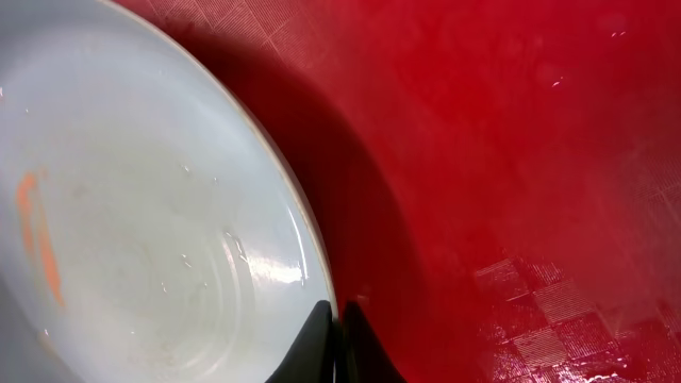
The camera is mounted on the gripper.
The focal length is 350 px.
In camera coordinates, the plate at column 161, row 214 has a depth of 115 mm.
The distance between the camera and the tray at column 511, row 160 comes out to 90 mm.
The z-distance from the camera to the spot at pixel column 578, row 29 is 79 mm.
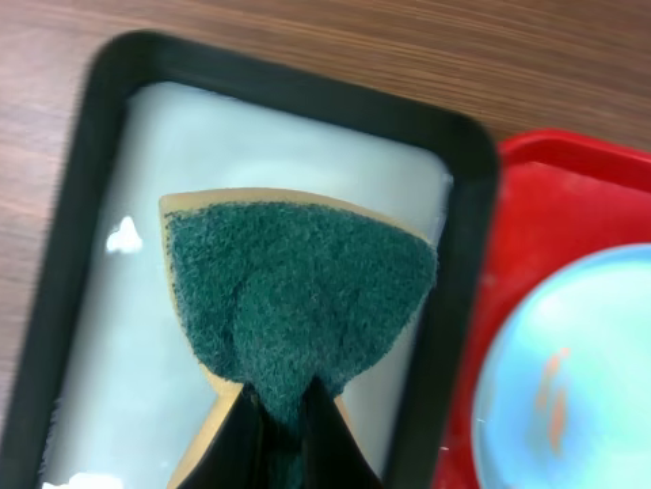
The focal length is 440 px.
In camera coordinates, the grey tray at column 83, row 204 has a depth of 193 mm.
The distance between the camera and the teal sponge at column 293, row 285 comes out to 92 mm.
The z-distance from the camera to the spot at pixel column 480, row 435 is 243 mm.
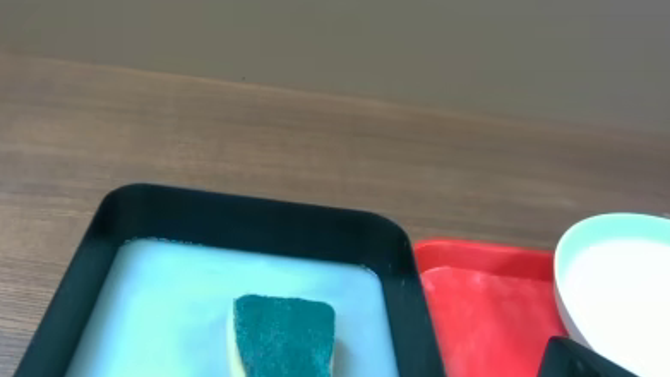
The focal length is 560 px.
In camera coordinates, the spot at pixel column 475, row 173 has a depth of 518 mm.
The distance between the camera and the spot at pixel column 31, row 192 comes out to 377 mm.
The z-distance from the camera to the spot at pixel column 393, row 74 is 609 mm.
